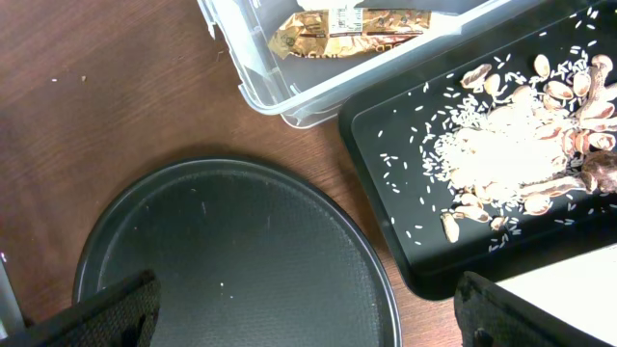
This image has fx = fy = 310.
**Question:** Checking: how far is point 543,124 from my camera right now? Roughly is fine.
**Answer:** 267 millimeters.

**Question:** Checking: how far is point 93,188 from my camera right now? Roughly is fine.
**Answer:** 372 millimeters.

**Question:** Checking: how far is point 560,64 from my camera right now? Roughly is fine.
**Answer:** 265 millimeters.

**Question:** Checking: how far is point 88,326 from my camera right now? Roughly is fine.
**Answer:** 65 millimeters.

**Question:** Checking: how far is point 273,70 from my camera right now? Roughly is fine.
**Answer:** 315 millimeters.

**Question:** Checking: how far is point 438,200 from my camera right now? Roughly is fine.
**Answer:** 288 millimeters.

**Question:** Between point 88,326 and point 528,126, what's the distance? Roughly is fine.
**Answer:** 323 millimeters.

